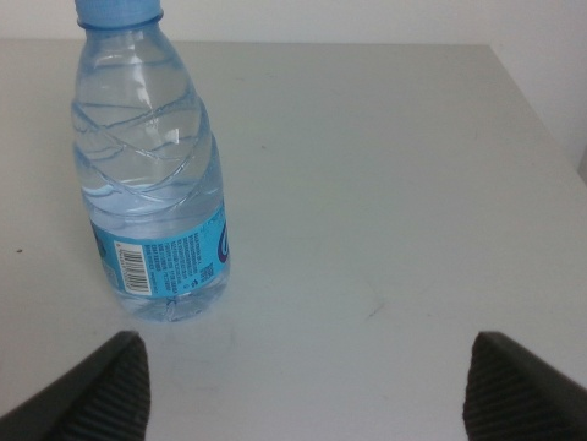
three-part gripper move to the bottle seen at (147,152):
left 61 mm / up 20 mm / forward 121 mm
